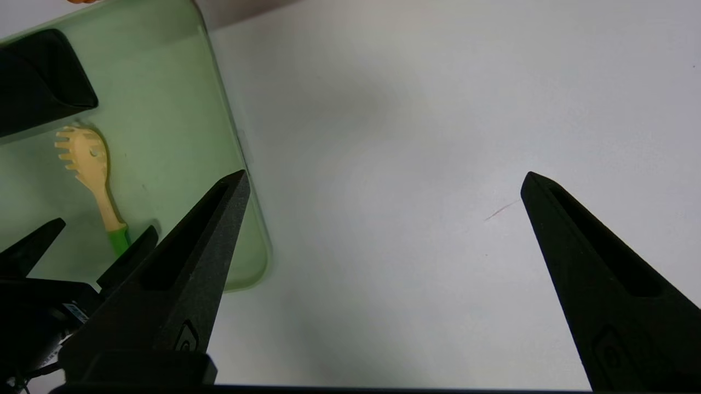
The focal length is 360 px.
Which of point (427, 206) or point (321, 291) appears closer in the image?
point (427, 206)

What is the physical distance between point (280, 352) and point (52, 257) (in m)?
0.25

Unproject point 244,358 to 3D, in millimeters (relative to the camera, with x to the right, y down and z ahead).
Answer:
(-111, 162, 359)

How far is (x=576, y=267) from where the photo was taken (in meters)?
0.08

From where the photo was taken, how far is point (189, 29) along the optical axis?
295 millimetres

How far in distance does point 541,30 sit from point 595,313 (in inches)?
10.08

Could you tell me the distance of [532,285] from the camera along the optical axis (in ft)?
0.99

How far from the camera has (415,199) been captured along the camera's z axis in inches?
11.86

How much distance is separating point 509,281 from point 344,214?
0.15 meters

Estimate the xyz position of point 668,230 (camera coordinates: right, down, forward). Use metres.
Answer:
(0.250, 0.025, 0.279)

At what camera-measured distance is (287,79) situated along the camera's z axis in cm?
29.4

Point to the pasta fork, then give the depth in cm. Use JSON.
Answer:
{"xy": [90, 164], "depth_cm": 32.1}

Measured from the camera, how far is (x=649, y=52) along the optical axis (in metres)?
0.26

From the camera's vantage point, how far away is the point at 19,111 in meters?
0.29

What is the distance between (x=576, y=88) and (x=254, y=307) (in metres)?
0.34

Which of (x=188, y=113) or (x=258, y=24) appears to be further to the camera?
(x=188, y=113)

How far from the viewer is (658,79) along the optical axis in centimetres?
25.9

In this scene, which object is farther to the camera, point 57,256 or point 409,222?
point 57,256
